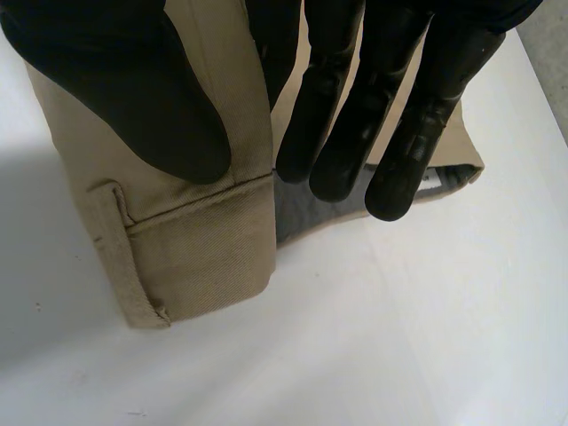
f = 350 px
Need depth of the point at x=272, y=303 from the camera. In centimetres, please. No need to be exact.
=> Estimated at 19 centimeters.
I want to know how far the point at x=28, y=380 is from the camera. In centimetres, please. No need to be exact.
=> Looks like 13 centimeters.
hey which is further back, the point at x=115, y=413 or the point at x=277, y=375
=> My answer is the point at x=277, y=375.
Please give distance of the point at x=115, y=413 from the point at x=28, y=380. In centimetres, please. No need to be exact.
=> They're about 3 centimeters apart.
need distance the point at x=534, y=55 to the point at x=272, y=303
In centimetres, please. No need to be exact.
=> About 65 centimeters.
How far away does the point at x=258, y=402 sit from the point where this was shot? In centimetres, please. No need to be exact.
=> Somewhere near 17 centimeters.
